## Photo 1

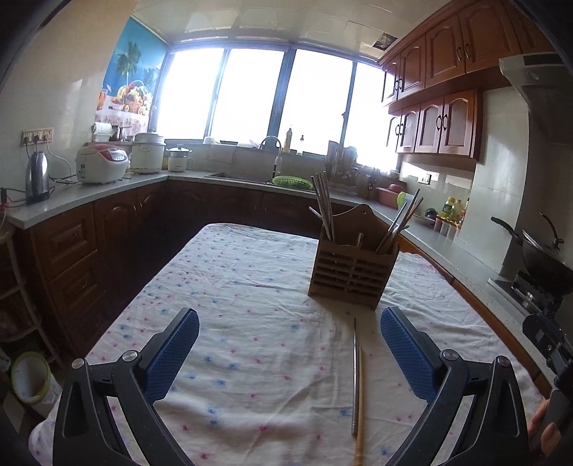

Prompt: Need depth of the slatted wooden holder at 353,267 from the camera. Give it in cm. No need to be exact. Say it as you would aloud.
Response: thirty-eight centimetres

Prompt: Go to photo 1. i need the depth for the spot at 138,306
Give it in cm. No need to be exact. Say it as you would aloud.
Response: twenty-eight centimetres

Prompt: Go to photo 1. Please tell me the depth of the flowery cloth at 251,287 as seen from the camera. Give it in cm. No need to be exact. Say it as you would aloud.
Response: forty centimetres

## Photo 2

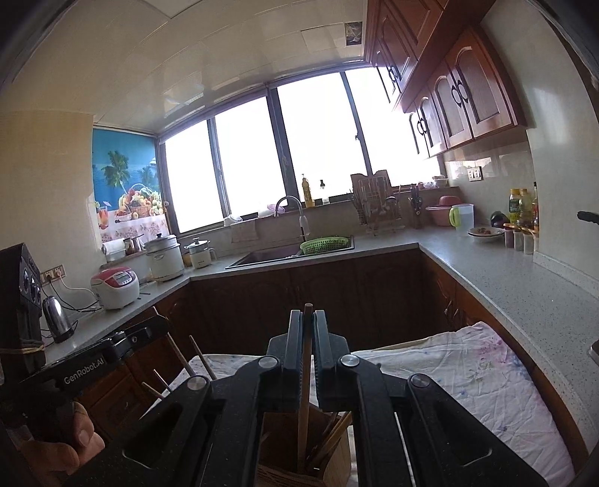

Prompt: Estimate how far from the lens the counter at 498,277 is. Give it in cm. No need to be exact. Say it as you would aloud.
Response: fifty centimetres

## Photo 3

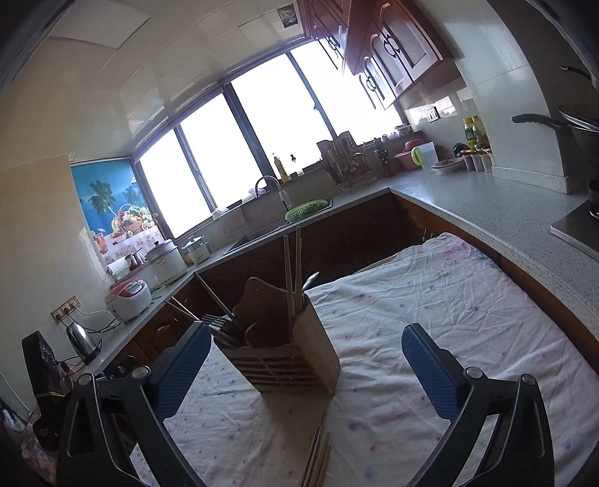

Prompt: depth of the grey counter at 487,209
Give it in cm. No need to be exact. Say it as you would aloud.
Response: forty-three centimetres

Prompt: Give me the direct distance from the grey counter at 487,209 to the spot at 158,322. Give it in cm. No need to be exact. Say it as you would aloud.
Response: one hundred fifty-two centimetres

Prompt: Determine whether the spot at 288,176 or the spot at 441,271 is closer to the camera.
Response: the spot at 441,271

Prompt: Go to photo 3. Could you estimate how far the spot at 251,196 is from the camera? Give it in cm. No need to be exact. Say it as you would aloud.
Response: one hundred eighty-six centimetres

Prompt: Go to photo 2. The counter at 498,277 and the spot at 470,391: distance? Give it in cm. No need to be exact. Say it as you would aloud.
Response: forty-one centimetres

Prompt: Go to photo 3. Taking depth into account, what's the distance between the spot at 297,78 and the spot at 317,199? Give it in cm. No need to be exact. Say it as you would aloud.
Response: one hundred fourteen centimetres

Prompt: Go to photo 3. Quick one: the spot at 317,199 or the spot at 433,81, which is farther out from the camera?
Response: the spot at 317,199

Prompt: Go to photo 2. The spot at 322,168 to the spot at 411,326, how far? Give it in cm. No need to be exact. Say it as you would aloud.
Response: one hundred thirty-five centimetres

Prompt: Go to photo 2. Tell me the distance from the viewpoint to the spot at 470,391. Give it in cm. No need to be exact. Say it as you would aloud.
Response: twenty-seven centimetres

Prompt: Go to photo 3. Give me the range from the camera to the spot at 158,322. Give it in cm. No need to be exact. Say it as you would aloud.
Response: one hundred nine centimetres

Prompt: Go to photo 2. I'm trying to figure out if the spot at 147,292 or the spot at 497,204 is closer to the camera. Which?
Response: the spot at 497,204

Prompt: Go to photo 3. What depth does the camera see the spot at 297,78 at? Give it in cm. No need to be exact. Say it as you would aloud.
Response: one hundred fifty-eight centimetres

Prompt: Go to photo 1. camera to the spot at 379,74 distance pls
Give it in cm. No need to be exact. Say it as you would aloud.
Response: one hundred sixty-two centimetres

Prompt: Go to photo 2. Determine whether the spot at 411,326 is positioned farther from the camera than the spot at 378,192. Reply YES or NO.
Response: NO

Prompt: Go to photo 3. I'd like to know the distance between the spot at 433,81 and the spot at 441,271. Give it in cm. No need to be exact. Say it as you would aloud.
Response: ninety-eight centimetres

